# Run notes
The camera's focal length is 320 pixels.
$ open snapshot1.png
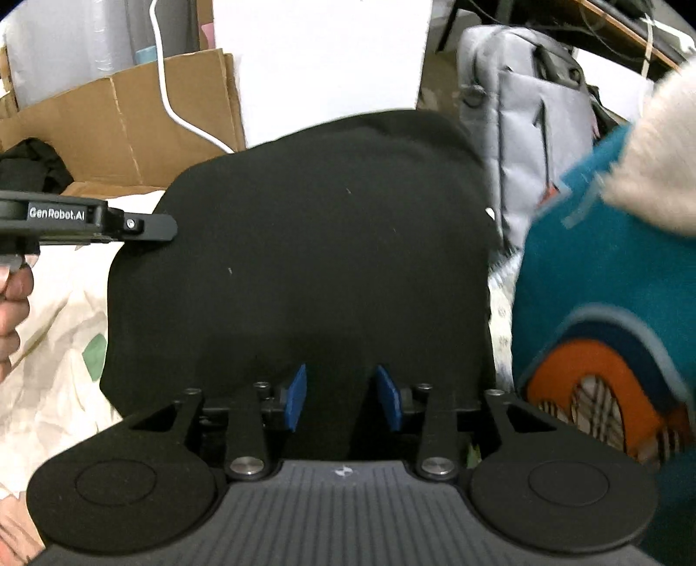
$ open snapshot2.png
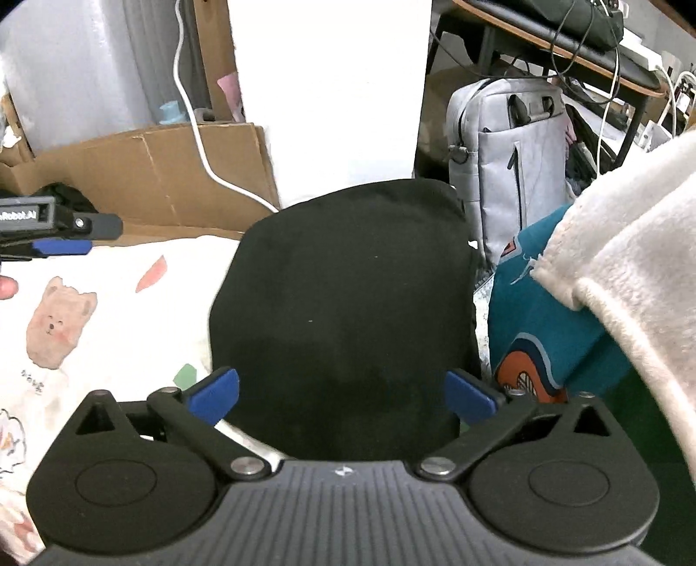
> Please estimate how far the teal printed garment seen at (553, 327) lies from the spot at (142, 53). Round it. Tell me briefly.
Estimated: 31 inches.
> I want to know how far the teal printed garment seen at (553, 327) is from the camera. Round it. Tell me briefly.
I'd say 8 inches.
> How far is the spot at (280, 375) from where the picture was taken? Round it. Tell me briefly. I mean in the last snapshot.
Around 12 inches.
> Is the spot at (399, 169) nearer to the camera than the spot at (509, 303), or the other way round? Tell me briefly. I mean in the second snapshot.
The spot at (509, 303), it seems.
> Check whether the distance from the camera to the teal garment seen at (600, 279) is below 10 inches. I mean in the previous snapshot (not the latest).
Yes.
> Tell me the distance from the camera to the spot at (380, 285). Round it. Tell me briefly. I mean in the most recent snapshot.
Somewhere near 13 inches.
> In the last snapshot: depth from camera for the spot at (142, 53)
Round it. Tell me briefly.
Maybe 17 inches.
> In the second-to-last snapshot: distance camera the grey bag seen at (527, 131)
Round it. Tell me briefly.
Depth: 11 inches.
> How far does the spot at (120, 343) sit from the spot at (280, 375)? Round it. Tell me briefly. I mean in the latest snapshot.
I get 12 inches.
